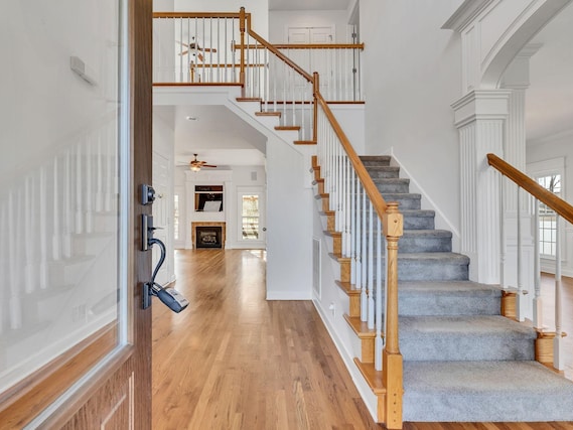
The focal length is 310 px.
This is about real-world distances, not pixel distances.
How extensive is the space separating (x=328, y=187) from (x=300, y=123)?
6.16ft

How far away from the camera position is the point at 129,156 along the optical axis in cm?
74

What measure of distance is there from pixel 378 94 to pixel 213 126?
246 centimetres

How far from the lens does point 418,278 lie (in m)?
2.58

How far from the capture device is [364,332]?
1.94m

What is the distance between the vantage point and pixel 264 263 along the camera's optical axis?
734cm

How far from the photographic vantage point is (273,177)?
406 cm

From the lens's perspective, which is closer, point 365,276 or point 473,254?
point 365,276

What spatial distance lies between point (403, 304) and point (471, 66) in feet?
6.16

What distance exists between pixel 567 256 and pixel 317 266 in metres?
5.46

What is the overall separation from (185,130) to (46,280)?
194 inches

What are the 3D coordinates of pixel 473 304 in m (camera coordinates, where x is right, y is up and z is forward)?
(1.33, -0.64, 2.30)

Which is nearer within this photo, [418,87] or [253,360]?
[253,360]

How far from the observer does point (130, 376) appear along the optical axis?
725mm

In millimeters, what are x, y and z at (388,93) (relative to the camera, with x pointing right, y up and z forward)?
(1300, 1567, 4105)

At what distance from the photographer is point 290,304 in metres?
3.87

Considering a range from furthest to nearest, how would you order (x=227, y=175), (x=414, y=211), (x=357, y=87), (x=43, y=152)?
(x=227, y=175) → (x=357, y=87) → (x=414, y=211) → (x=43, y=152)

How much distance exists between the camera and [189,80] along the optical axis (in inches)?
215

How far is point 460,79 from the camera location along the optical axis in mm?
2642

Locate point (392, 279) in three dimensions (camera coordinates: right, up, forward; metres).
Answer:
(0.56, -0.34, 1.69)

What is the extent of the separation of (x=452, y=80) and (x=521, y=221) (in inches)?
51.7

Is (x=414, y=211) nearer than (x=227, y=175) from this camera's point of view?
Yes

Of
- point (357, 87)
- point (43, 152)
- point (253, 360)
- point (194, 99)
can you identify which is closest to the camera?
point (43, 152)
